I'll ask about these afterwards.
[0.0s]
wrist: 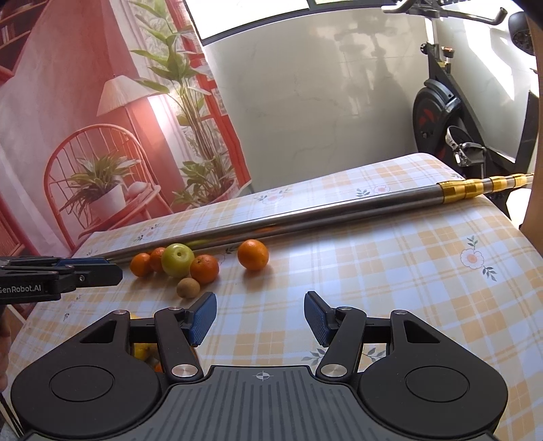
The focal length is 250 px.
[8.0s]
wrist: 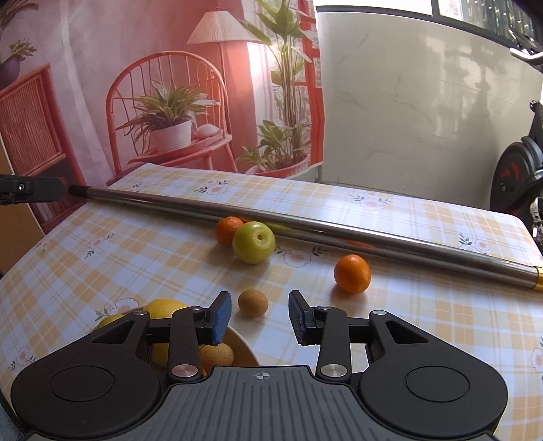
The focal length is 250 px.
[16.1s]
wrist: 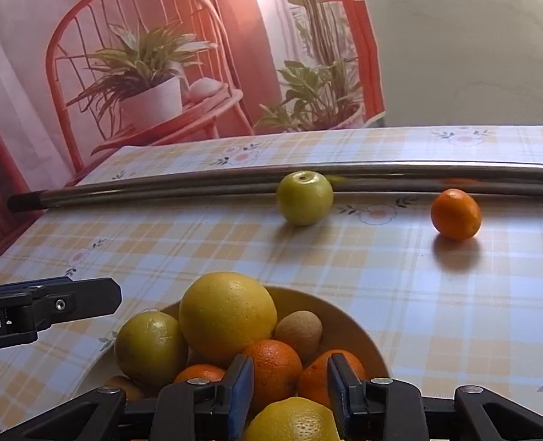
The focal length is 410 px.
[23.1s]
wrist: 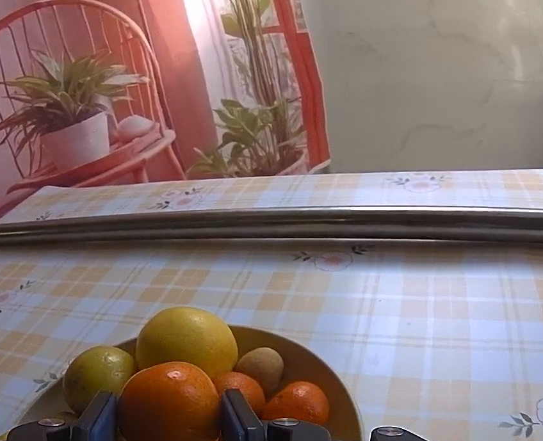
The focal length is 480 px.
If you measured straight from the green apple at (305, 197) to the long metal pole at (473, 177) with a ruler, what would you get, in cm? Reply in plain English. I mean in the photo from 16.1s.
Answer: About 14.1 cm, straight-line.
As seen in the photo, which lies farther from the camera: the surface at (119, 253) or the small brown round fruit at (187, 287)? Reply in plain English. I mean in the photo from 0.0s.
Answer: The surface at (119, 253).
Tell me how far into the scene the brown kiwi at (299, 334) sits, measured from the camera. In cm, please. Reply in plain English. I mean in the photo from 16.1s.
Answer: It's 22.0 cm away.
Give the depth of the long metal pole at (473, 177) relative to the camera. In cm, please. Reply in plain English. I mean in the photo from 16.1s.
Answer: Approximately 30.9 cm.
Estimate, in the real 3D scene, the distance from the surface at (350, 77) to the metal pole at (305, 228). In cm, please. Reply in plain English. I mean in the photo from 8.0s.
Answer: Looks like 112.2 cm.
